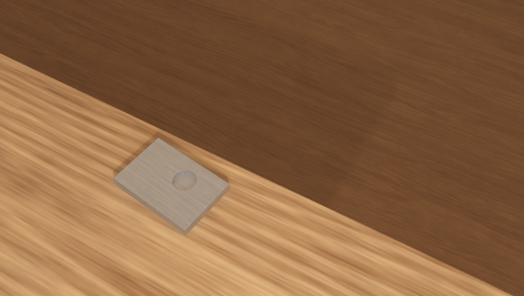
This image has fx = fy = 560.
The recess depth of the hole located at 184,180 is 0.4cm.
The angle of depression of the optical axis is 53°.
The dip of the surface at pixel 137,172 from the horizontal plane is 0°.
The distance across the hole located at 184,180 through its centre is 2.3cm.
